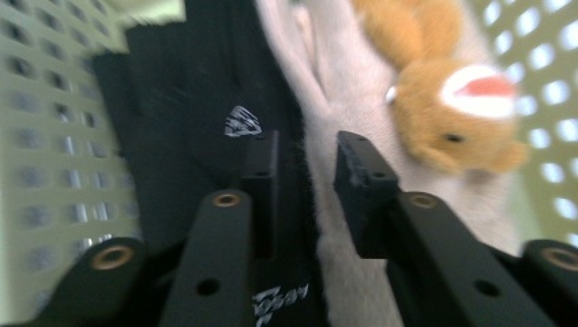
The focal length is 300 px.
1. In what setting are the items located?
They are inside a pale yellowish basket with perforated sides.
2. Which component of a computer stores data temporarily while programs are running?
Random-access memory (RAM)
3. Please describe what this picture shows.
A black two-fingered gripper is positioned over a perforated basket holding a black fabric item with white markings, a pale fluffy cloth and an orange-brown plush toy.
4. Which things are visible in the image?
Gripper, basket, black fabric, pale fluffy cloth, plush toy
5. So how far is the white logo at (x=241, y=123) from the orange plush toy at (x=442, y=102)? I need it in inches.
3.5 inches
